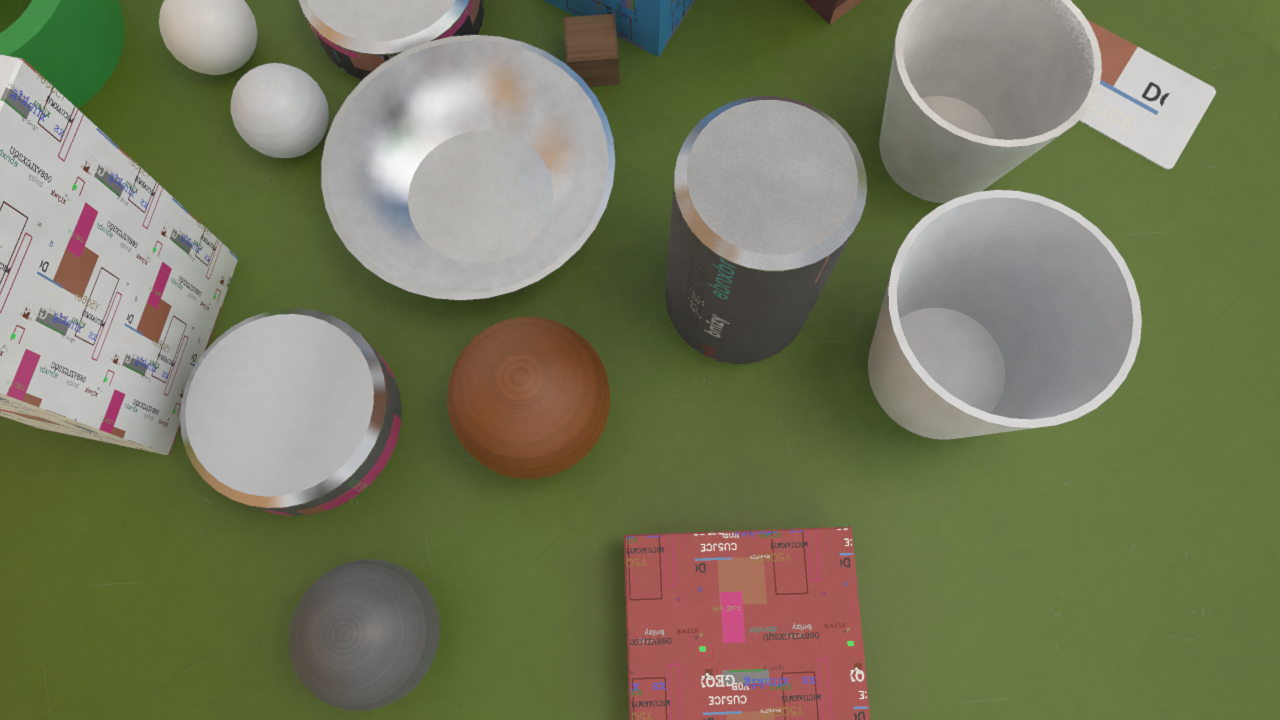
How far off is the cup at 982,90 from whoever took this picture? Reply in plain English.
The cup at 982,90 sits about 445 mm away.
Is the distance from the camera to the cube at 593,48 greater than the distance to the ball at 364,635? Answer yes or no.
Yes
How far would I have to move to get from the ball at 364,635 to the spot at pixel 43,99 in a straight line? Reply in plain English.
~207 mm
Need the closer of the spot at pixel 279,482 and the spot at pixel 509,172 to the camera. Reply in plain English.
The spot at pixel 279,482, it seems.
